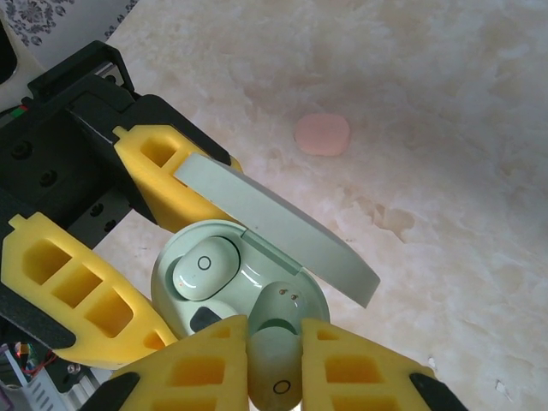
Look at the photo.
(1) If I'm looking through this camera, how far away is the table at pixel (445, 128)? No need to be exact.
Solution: 33 cm
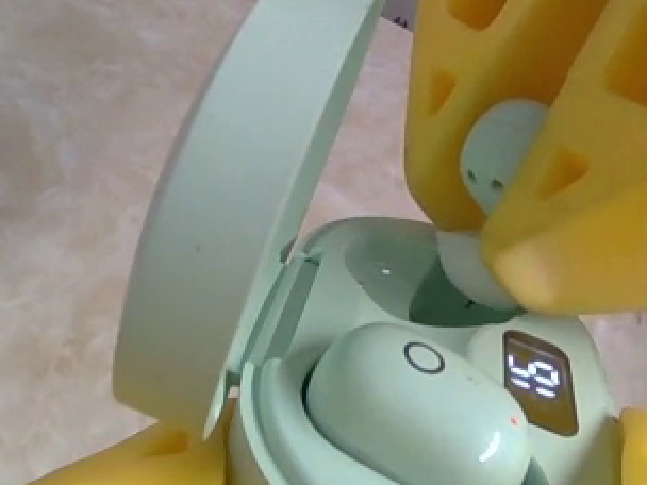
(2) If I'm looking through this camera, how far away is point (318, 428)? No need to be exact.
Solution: 8 cm
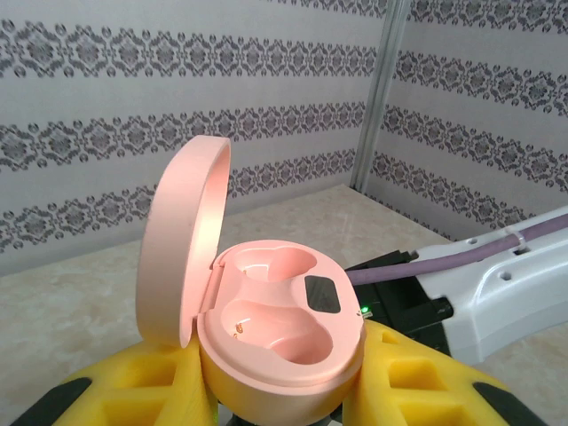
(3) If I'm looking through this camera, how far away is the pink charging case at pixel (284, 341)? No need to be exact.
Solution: 8 cm
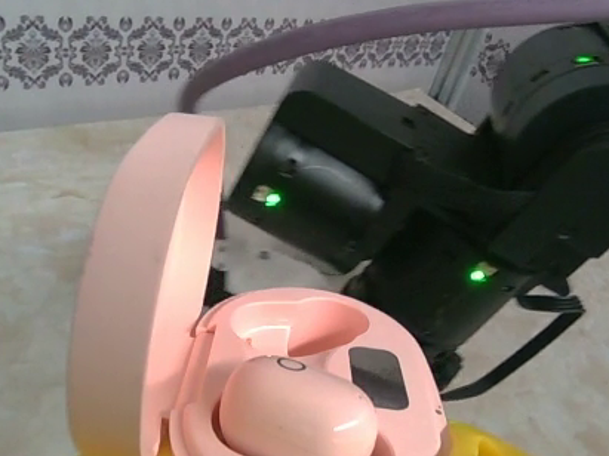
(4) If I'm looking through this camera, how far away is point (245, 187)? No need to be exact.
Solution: 22 cm
